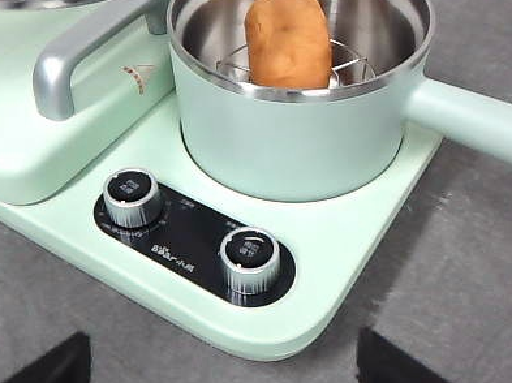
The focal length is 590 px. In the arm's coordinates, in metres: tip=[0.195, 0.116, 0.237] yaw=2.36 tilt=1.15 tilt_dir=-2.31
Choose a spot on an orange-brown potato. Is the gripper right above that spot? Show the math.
Orange-brown potato: pixel (287, 38)
Going straight down, the gripper lands: below the picture
Gap right in the picture ≈ 0.030 m
Gap up in the picture ≈ 0.245 m
Picture right, in the arm's axes = (cos(yaw), sin(yaw)) = (cos(2.36), sin(2.36)) = (-0.710, 0.704)
Picture up, in the arm's axes = (-sin(yaw), cos(yaw)) = (-0.704, -0.710)
Move = gap right × picture right + gap up × picture up = 0.030 × (-0.710, 0.704) + 0.245 × (-0.704, -0.710) = (-0.194, -0.153) m
Target = tip + move = (0.195, 0.116) + (-0.194, -0.153) = (0.001, -0.037) m
Distance to move = √((-0.194)² + (-0.153)²) = 0.247 m
Lined up (within 0.02 m)? 0.247 ≥ 0.02, so no
